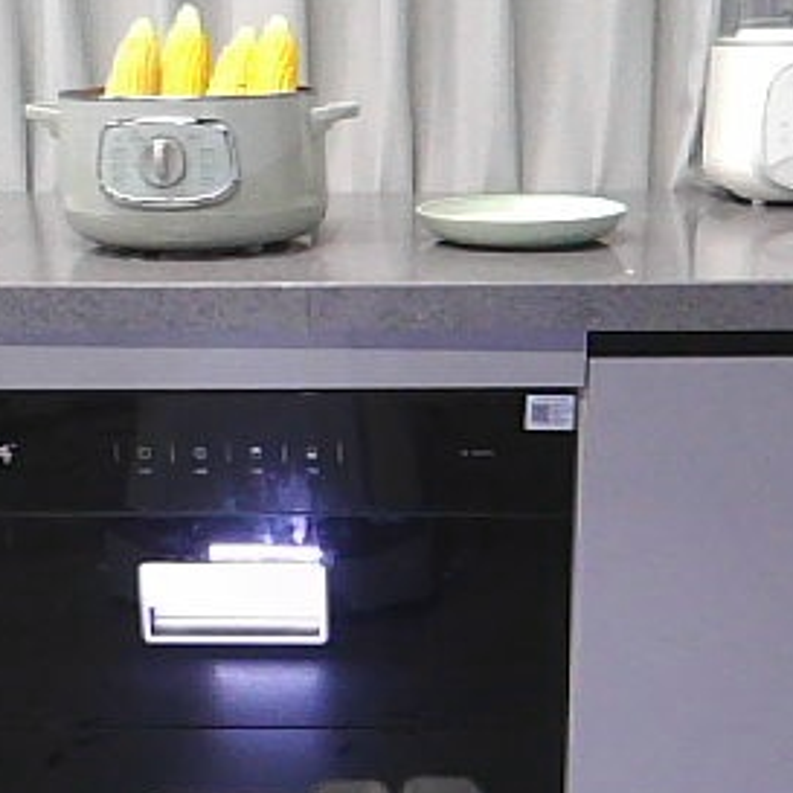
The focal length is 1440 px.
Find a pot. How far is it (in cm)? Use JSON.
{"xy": [161, 172], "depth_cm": 121.5}
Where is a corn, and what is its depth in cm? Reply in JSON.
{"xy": [187, 47], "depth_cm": 138.2}
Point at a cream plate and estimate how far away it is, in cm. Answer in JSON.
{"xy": [576, 216], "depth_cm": 129.3}
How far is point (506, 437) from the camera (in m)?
1.200
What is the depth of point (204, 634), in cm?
127.5
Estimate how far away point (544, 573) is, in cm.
124.2
